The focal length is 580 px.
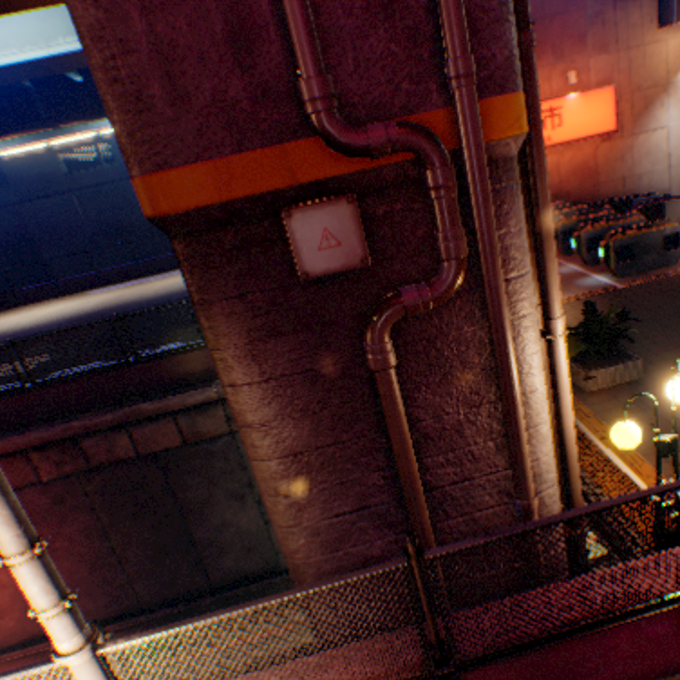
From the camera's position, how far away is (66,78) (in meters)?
23.5

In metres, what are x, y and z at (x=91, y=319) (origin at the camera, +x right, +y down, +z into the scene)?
(-10.83, -0.80, 27.37)

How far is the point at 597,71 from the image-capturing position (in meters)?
20.8

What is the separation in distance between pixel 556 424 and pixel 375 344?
2636 millimetres

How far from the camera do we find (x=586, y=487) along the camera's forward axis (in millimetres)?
7461

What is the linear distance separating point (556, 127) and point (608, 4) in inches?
171

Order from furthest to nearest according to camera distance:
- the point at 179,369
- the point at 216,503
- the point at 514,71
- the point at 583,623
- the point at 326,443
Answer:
the point at 216,503 > the point at 179,369 > the point at 326,443 > the point at 514,71 > the point at 583,623

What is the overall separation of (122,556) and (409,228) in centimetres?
1471

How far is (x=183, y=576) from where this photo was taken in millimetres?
16602

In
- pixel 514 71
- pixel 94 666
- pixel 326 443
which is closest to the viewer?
pixel 94 666

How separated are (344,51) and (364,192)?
3.38ft

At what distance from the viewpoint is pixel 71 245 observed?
151 ft

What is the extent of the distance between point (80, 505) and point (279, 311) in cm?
1310

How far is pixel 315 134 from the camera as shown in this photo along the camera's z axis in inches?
184

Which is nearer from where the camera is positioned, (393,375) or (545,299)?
(393,375)

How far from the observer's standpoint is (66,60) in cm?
1372

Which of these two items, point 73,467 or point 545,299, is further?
point 73,467

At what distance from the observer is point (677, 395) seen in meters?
5.38

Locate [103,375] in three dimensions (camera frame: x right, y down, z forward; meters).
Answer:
(-5.64, 0.93, 14.90)

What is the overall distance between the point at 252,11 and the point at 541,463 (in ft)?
15.6

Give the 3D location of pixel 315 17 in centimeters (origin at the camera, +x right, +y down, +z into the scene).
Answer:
(-14, -235, 444)

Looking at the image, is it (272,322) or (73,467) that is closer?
(272,322)

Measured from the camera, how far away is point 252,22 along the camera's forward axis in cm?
444
